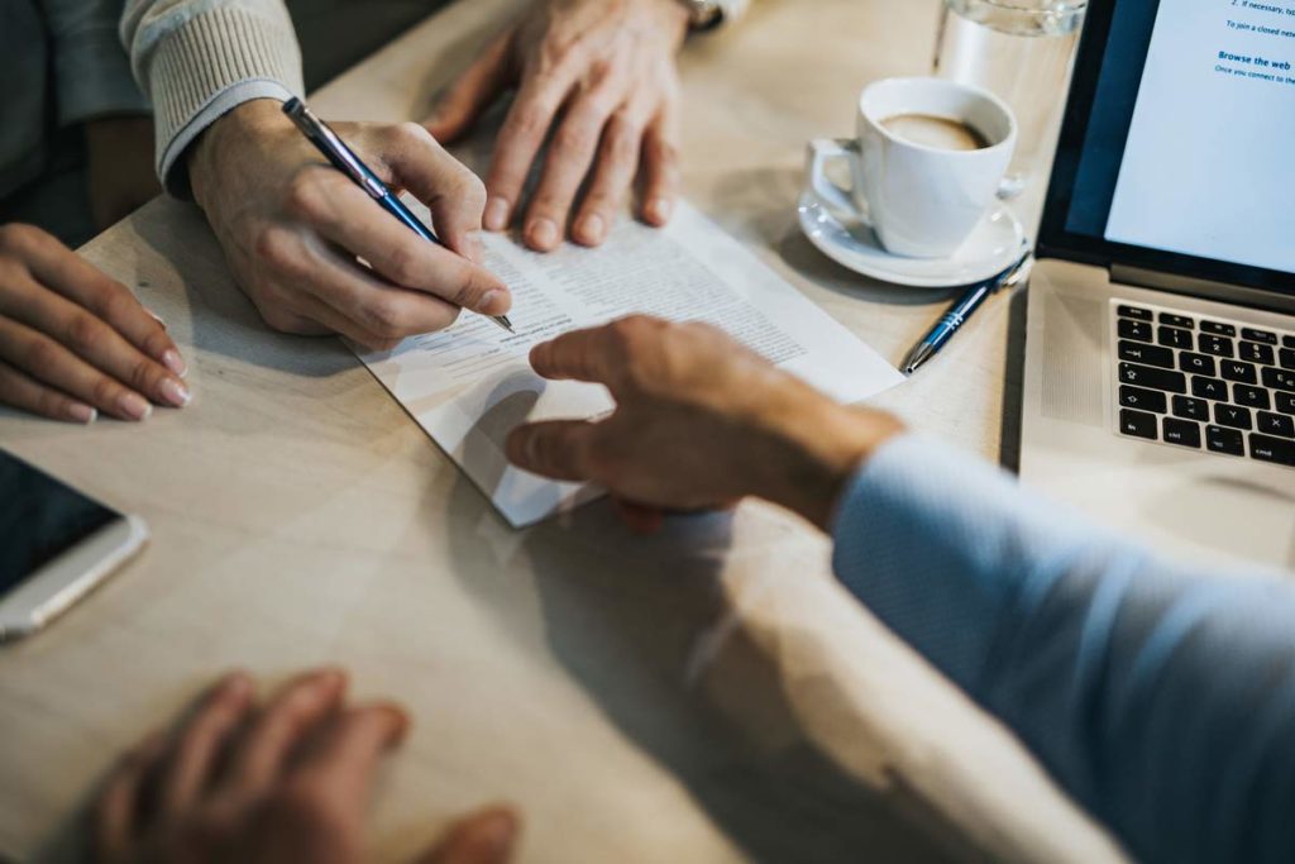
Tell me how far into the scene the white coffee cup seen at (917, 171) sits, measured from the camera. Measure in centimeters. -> 79.9 cm
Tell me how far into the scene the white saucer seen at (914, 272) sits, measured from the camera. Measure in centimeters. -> 83.6 cm
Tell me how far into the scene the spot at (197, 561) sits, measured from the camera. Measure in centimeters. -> 66.1 cm
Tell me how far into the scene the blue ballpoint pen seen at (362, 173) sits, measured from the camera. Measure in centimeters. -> 74.2 cm
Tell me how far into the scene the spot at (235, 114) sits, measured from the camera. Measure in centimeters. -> 81.2 cm
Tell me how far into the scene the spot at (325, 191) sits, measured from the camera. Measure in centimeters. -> 73.2 cm
